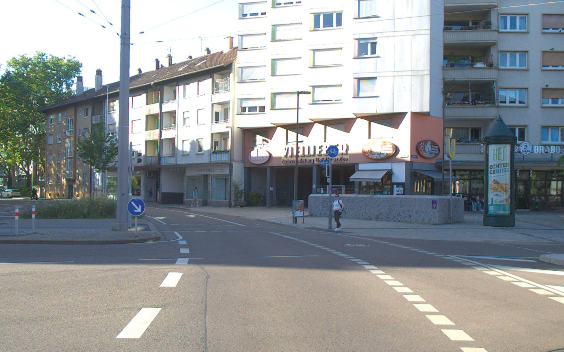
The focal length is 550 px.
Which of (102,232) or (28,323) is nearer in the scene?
(28,323)

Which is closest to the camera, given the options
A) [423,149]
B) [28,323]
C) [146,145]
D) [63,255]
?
[28,323]

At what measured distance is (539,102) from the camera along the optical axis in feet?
140

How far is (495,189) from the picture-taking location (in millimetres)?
27855

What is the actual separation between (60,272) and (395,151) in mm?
31763

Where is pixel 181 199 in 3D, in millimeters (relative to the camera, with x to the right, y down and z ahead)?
(-11299, 2489, 61430)

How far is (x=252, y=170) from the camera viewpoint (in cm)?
5093

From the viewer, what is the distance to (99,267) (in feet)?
38.7

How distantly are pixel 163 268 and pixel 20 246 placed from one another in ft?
26.0

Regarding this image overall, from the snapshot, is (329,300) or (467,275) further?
(467,275)

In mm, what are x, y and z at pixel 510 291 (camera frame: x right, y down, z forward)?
(3884, 1880, 9318)

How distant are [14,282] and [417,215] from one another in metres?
24.2

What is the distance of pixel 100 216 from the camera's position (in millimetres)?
29213

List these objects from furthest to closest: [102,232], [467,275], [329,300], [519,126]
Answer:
[519,126] → [102,232] → [467,275] → [329,300]

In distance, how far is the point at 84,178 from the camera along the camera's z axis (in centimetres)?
7378

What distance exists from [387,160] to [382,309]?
109 ft

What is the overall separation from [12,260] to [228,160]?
1521 inches

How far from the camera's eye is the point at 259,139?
5053 cm

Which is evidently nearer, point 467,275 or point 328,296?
point 328,296

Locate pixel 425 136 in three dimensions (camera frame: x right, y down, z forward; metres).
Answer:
(10.47, -2.78, 40.17)

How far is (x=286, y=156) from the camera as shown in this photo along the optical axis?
47670mm

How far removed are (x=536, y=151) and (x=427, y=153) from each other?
8.24 m

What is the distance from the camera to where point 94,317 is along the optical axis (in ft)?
22.0
